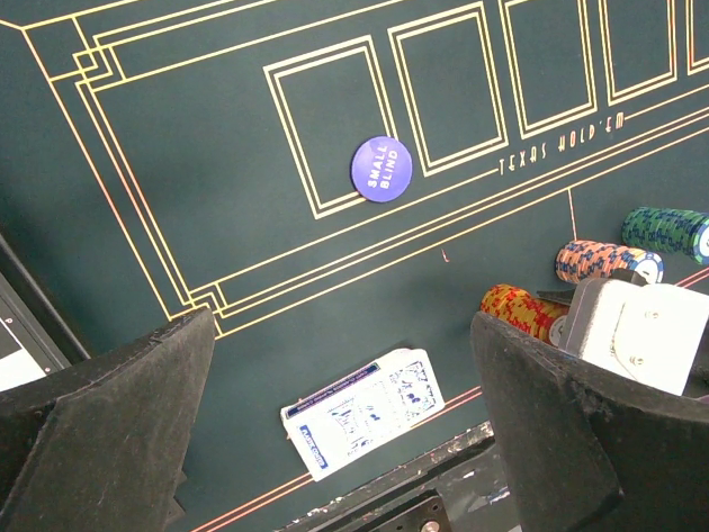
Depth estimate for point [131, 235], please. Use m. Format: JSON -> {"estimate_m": 0.286}
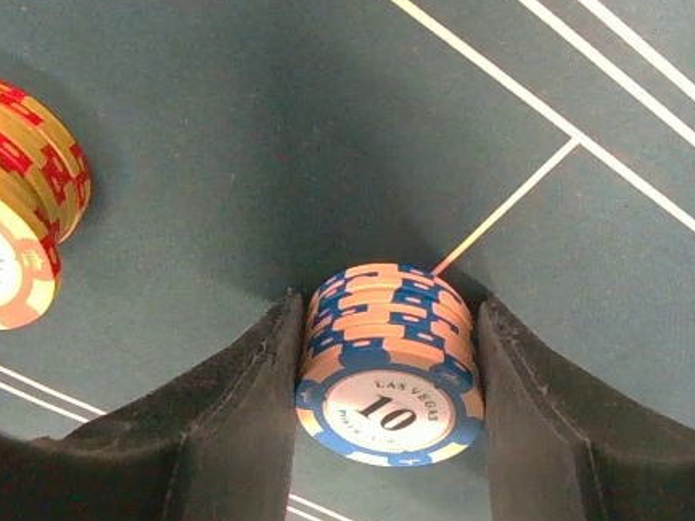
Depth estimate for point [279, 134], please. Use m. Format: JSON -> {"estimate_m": 0.125}
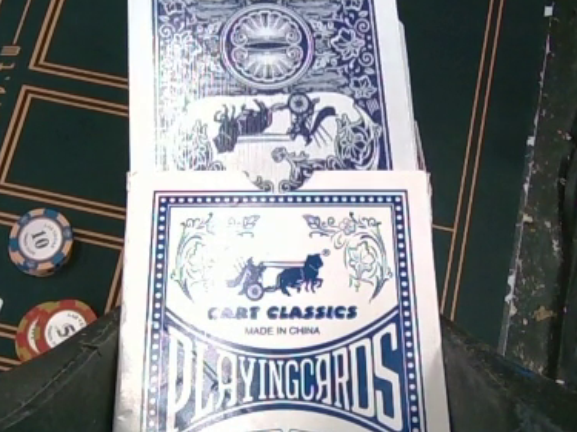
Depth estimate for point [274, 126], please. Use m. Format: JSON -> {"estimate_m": 0.138}
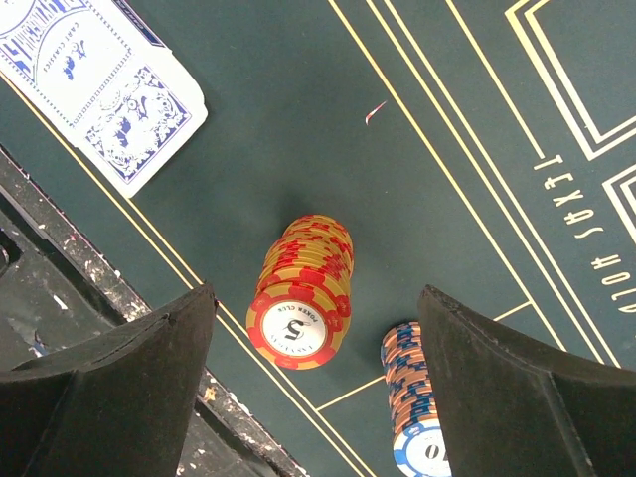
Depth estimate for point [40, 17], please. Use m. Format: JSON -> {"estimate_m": 0.174}
